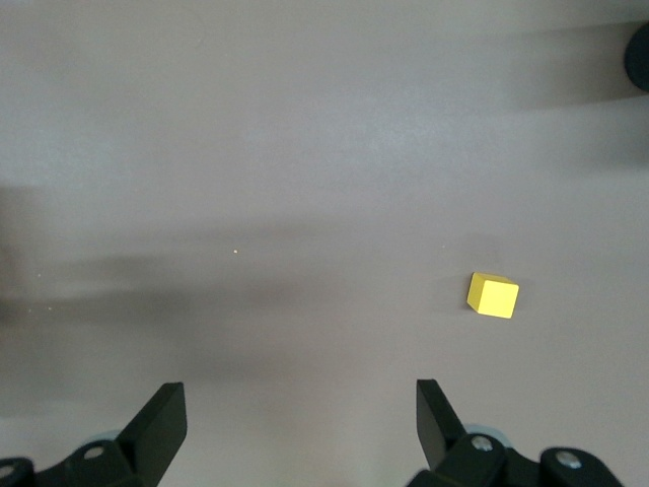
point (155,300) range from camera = 61.1 centimeters
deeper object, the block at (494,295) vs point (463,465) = the block at (494,295)
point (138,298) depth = 61.1 centimeters
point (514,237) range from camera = 58.0 centimeters
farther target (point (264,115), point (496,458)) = point (264,115)
